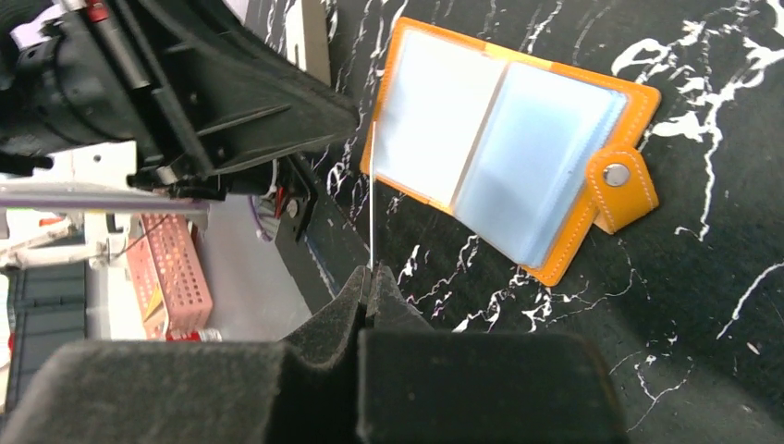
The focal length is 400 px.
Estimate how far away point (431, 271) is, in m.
0.28
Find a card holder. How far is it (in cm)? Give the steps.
Position in the image: (510, 129)
Edges: (489, 243), (541, 60)
Size in the image = sqrt((541 - 489)^2 + (243 - 60)^2) = 190 px
Actual size ≈ 10.2 cm
Depth = focal length * actual size / size in the image = 400 * 10.2 / 190 = 21.5 cm
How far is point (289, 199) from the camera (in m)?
0.46
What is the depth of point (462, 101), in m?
0.25
